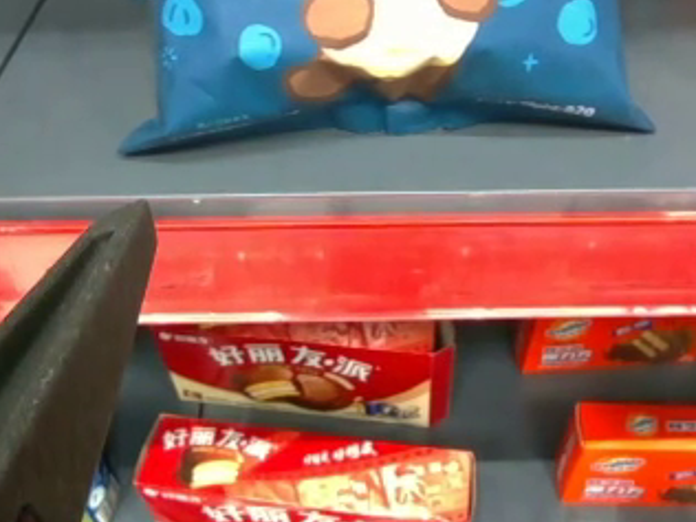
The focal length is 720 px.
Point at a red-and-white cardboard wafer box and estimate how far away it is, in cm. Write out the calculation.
Location: (335, 503)
Edge pixels: (137, 478), (469, 518)
Size in the image = √((469 − 137)² + (518 − 478)²) = 334 px
Actual size ≈ 23.6 cm
Distance = focal length × actual size ÷ size in the image = 720 × 23.6 ÷ 334 = 50.9 cm
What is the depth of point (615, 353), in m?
0.674
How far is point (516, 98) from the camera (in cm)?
26.6
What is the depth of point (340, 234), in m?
0.264
